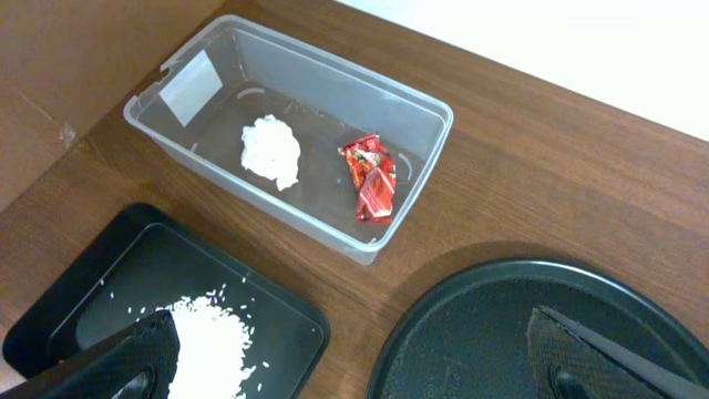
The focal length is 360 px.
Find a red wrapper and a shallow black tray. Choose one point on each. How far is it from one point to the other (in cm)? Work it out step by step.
Red wrapper: at (370, 161), depth ≈ 42.7 cm
Shallow black tray: at (149, 262), depth ≈ 40.2 cm
Gap across the image ≈ 27.6 cm
Depth gap = 42.7 - 40.2 = 2.5 cm
Total distance = √(gap across the image² + depth gap²) = √(27.6² + 2.5²) = 27.7 cm
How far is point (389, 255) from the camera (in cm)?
41.4
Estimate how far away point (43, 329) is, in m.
0.361
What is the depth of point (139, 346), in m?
0.079
